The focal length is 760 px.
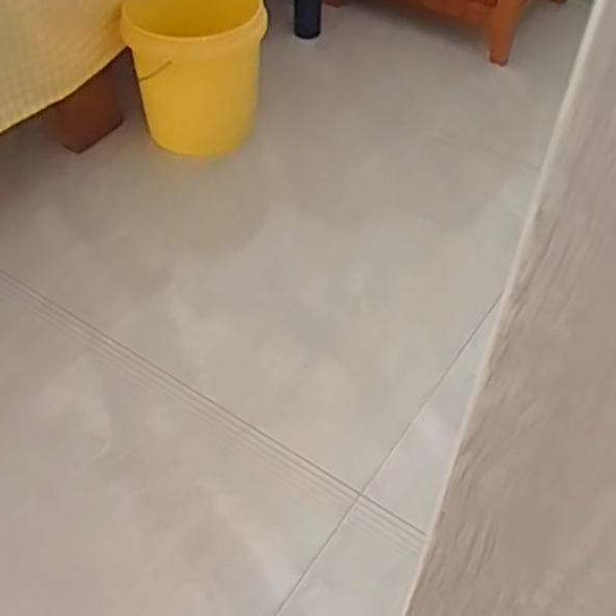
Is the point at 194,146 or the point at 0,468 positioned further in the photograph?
the point at 194,146

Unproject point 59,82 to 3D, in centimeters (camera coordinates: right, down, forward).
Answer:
(-40.7, -36.8, 122.6)

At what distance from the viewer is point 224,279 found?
4.014 ft

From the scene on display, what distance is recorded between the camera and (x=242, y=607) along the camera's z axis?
902 mm

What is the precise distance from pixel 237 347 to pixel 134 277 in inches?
9.52

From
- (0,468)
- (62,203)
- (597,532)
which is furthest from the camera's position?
(62,203)

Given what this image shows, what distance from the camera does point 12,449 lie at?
1016 mm

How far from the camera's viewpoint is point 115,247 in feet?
4.22

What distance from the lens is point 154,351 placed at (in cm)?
114.8

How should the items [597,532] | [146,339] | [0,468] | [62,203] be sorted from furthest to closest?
[62,203] → [146,339] → [0,468] → [597,532]

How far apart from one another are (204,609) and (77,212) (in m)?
0.73

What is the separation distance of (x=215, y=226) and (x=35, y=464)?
48.4 cm

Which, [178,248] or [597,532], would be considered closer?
[597,532]

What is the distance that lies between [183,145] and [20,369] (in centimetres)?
51.8

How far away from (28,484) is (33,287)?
369mm

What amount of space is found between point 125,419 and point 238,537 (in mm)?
232

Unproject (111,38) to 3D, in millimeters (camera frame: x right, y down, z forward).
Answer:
(-333, -455, 1272)

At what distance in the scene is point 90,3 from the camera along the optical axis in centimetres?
119.2

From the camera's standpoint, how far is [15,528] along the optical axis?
3.105 feet

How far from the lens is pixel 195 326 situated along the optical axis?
117.1cm

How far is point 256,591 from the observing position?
0.91m

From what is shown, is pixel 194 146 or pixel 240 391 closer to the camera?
pixel 240 391

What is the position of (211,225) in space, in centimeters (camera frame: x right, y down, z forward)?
(-16.5, -13.8, 127.6)
